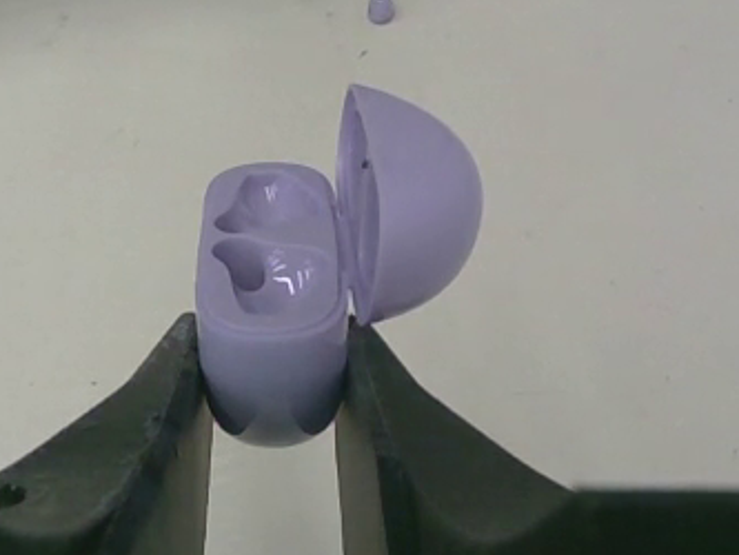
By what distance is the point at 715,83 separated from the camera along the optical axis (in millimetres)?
460

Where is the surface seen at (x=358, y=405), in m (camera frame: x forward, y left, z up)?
(0.112, 0.002, -0.016)

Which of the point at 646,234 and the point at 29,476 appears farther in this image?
the point at 646,234

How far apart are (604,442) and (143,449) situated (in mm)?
282

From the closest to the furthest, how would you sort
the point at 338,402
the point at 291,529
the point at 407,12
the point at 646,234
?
the point at 338,402
the point at 291,529
the point at 646,234
the point at 407,12

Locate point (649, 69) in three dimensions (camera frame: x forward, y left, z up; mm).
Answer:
(461, -145, 109)

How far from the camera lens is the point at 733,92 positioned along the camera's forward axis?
45.7 cm

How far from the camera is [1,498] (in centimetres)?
7.3

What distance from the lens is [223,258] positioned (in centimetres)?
12.3

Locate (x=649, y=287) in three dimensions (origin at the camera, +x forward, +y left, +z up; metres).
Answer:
(0.385, -0.119, -0.004)

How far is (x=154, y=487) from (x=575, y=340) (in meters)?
0.306

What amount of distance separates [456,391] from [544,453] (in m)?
0.040

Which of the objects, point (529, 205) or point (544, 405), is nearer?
point (544, 405)

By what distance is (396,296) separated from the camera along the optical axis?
113mm

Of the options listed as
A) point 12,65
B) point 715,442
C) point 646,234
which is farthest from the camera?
point 12,65

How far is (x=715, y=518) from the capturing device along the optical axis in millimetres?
36

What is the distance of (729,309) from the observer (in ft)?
1.253

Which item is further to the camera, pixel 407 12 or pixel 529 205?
pixel 407 12

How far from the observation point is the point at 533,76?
17.78 inches

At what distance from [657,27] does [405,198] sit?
1.376 feet

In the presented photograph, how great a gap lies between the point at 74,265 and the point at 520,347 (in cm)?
19.2

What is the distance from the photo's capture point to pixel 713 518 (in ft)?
0.117

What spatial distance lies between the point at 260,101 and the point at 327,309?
1.077ft
